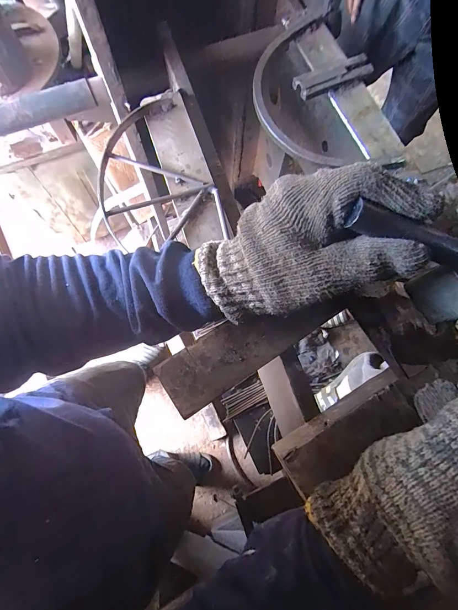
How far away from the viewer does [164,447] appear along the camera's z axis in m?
1.146

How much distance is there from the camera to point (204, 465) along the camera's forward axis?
111.3 centimetres

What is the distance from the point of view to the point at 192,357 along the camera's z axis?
25.5 cm

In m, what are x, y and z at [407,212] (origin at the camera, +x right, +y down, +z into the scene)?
(0.103, -0.054, 0.178)

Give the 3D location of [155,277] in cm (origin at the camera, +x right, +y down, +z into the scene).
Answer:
(-5.4, -2.0, 22.7)

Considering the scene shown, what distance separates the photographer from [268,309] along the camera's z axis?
0.218 meters

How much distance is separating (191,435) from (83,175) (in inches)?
38.64

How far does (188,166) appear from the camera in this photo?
34.3cm

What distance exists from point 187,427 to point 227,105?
1.048 meters

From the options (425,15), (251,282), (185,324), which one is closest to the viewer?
(251,282)

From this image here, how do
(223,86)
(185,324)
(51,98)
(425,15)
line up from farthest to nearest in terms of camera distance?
(425,15) → (223,86) → (51,98) → (185,324)

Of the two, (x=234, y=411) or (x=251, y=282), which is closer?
(x=251, y=282)

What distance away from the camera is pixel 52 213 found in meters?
1.060

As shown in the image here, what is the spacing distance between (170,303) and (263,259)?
78 millimetres

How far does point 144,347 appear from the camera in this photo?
3.913ft

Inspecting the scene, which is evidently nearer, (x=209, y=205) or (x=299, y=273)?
(x=299, y=273)

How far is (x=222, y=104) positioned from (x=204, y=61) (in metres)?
0.129

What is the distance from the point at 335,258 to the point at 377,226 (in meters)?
0.029

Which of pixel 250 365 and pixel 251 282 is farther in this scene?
pixel 250 365

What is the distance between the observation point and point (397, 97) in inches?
34.91

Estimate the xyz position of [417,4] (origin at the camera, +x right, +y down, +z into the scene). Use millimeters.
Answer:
(428, -680, 695)

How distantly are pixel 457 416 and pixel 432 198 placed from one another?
120 millimetres

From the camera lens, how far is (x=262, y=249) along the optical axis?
19.6 centimetres
